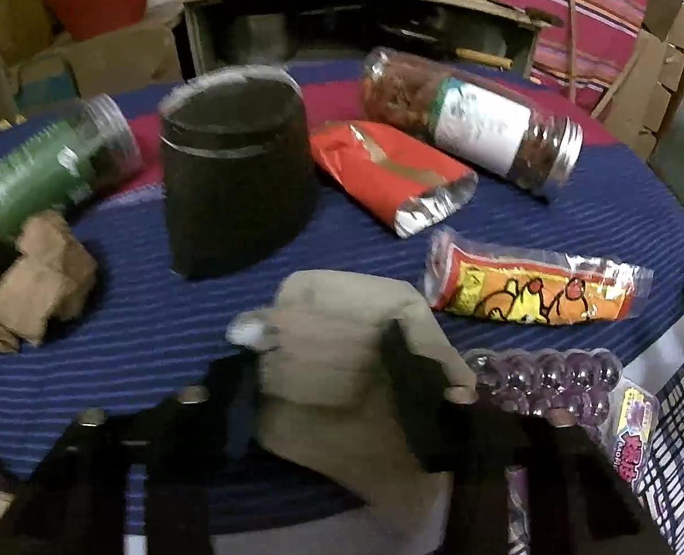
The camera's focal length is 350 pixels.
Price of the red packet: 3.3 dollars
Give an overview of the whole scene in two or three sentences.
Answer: A table covered with a blue striped cloth holds a mix of items, including jars lying on their sides, a dark upright container, shiny orange and red packets and a purple bubbled pack. The dark fingers of a gripper are at the bottom, around a crumpled beige item. Cardboard and a pink striped fabric are visible in the background.
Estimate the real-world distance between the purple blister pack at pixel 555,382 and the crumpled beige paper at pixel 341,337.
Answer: 0.092 m
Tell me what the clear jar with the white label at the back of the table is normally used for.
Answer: It is normally used for storing food or other small items.
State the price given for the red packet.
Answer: The red packet costs 3.3 dollars.
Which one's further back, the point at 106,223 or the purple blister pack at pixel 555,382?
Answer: the point at 106,223
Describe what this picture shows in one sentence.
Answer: A gripper's dark fingers reach toward a crumpled beige item on a blue striped cloth, with jars, packets and a dark container around it.
